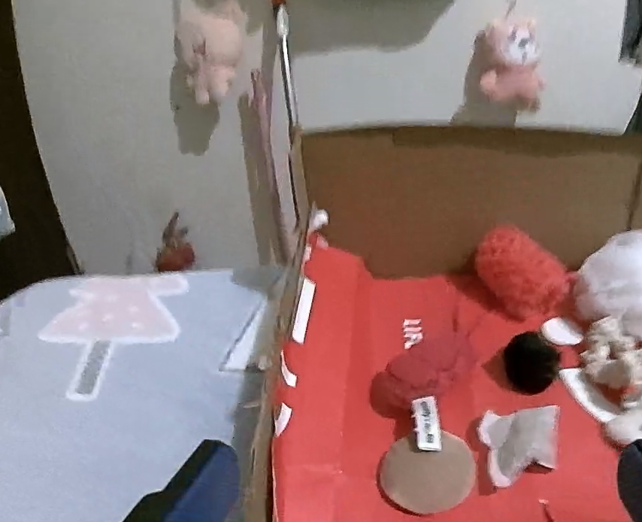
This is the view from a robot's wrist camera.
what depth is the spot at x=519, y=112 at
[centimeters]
113.1 centimeters
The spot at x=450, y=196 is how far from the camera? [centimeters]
35.5 centimeters
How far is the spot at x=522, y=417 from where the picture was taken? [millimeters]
241 millimeters
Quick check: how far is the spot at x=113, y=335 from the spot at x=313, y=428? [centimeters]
22.8 centimeters
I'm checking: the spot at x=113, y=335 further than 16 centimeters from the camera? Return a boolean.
true
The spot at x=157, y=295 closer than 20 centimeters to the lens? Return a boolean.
false
